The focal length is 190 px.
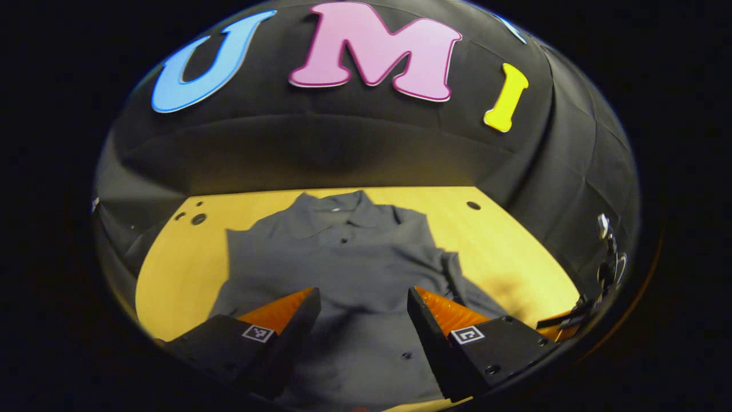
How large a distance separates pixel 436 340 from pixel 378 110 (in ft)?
1.403

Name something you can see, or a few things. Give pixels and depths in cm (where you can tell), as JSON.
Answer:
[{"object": "yellow wooden table", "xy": [177, 269]}, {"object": "grey collared button shirt", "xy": [349, 269], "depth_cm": 31.1}]

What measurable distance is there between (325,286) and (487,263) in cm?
34.2

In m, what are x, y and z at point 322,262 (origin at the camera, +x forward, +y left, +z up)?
(0.318, 0.078, -0.110)

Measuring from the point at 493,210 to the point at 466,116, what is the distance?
35.9cm

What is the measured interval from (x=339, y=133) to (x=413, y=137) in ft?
0.601

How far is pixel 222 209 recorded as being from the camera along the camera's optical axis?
1.330 ft

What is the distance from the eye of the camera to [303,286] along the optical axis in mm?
267

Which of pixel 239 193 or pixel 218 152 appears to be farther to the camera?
pixel 239 193

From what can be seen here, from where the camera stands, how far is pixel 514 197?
2.019ft

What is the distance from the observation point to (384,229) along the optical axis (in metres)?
0.421

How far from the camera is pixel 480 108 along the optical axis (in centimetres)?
35.4

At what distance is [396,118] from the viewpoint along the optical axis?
0.367 m

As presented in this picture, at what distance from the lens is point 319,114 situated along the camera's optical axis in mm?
328

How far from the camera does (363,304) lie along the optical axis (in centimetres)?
24.9

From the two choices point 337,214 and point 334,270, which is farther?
point 337,214

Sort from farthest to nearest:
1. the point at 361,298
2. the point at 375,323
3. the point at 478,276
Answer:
1. the point at 478,276
2. the point at 361,298
3. the point at 375,323

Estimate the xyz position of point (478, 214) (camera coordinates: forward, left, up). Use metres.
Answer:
(0.483, -0.345, -0.016)
